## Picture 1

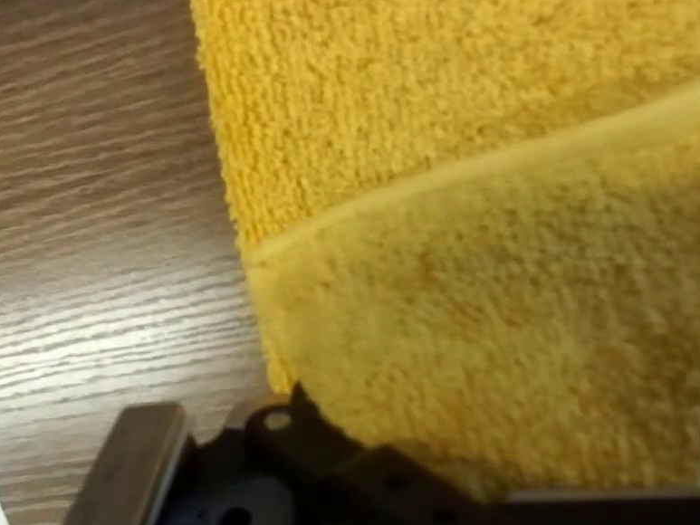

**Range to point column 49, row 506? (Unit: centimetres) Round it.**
23

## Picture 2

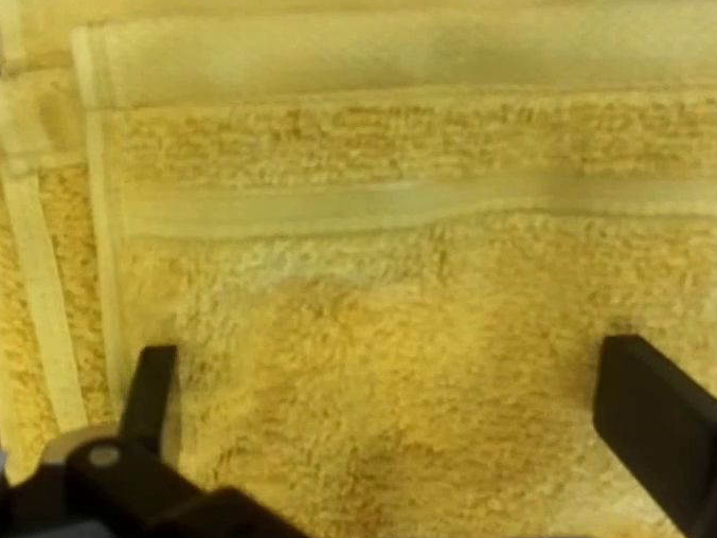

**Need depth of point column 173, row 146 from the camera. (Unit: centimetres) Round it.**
14

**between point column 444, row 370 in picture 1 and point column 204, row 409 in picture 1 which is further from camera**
point column 204, row 409 in picture 1

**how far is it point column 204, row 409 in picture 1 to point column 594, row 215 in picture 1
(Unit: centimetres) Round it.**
12

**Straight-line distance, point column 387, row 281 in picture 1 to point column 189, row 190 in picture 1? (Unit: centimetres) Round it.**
6

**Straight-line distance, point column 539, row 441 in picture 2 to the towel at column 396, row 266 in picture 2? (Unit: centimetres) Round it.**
5

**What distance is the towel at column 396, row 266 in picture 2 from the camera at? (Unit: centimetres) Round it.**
15

